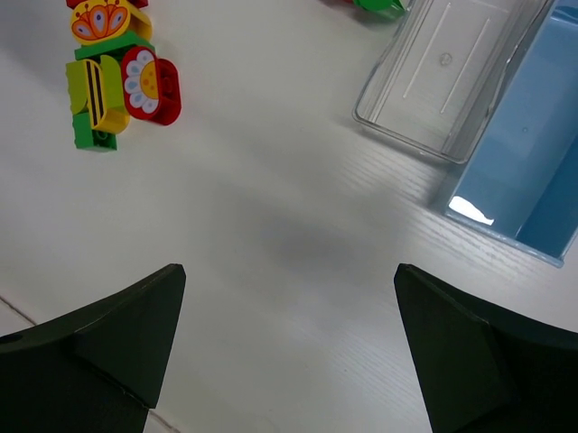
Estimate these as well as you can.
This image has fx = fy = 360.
### Could you check which is nearer to the camera, the spot at pixel (468, 329) or the spot at pixel (522, 241)?
spot at pixel (468, 329)

### distance camera the spot at pixel (340, 375)
(Unit: millimeters)
317

### which one closer to camera, the spot at pixel (545, 84) or the spot at pixel (12, 303)?
spot at pixel (545, 84)

### Which has more distance from the camera: the spot at pixel (38, 161) or the spot at pixel (550, 268)?
spot at pixel (38, 161)

